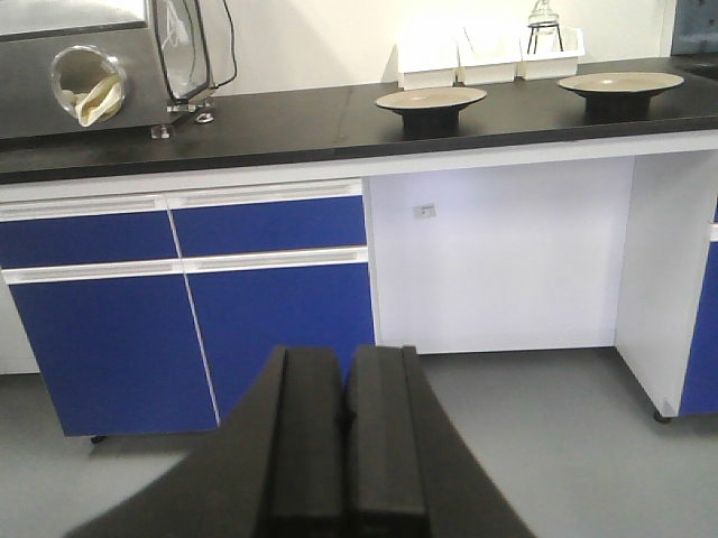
Who's farther from the camera here, pixel (380, 377) or pixel (452, 132)? Reply in plain English. Answer: When pixel (380, 377) and pixel (452, 132) are compared by camera distance, the farther is pixel (452, 132).
How far is pixel (380, 377) from pixel (180, 67)? Reply in plain English. Answer: Between pixel (380, 377) and pixel (180, 67), the distance is 145.3 cm.
Measure the straight-line distance from pixel (495, 497) to pixel (462, 304). Reply in plain English. Answer: The distance separating pixel (495, 497) and pixel (462, 304) is roughly 154.4 cm.
Of the two, pixel (182, 290) and pixel (180, 67), which is closest to the camera? Reply in plain English. Answer: From the camera's viewpoint, the closer of pixel (182, 290) and pixel (180, 67) is pixel (182, 290).
Measure the straight-line distance from pixel (452, 132) to pixel (140, 258). Reply in plain English. Answer: The straight-line distance between pixel (452, 132) and pixel (140, 258) is 69.0 cm.
